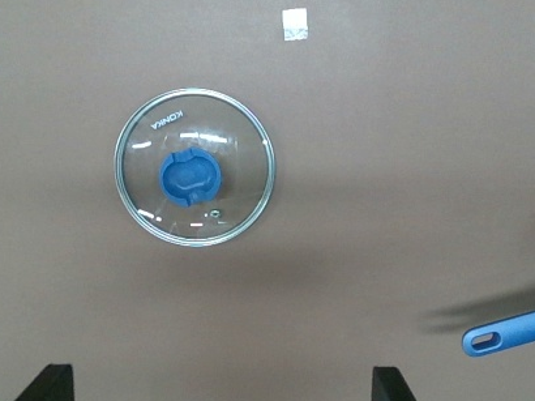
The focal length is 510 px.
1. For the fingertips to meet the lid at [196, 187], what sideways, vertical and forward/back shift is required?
5.0 centimeters left, 3.0 centimeters up and 33.7 centimeters forward to get there.
